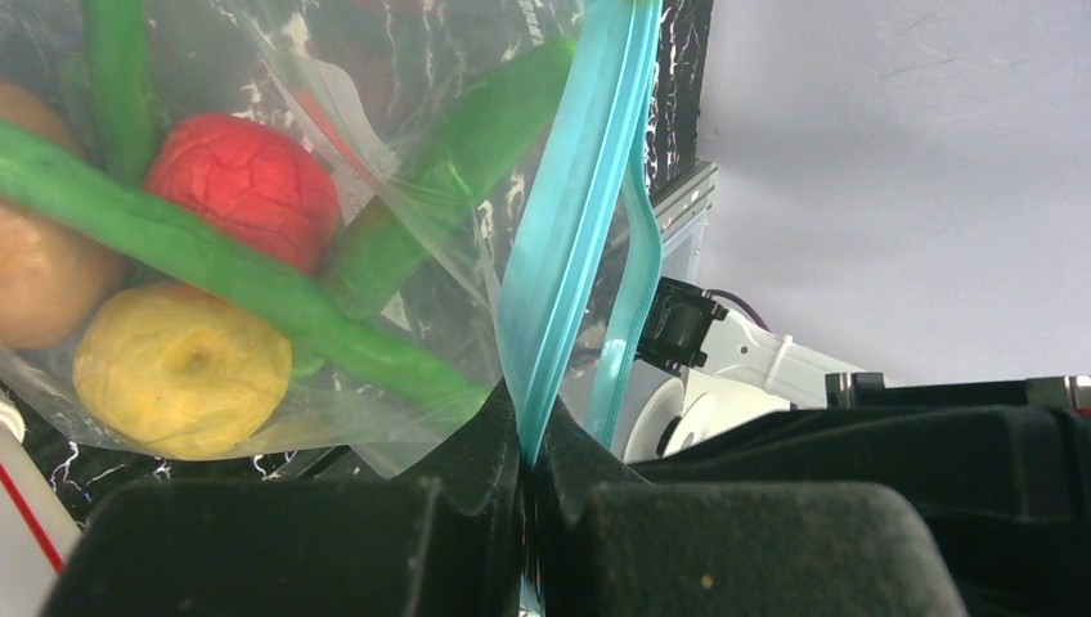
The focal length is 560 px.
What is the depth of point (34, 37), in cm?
19.8
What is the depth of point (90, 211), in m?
0.183
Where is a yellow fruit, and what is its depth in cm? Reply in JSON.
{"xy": [183, 363], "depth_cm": 20.5}
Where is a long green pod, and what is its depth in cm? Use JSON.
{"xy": [50, 183], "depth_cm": 17.7}
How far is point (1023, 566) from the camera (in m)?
0.115
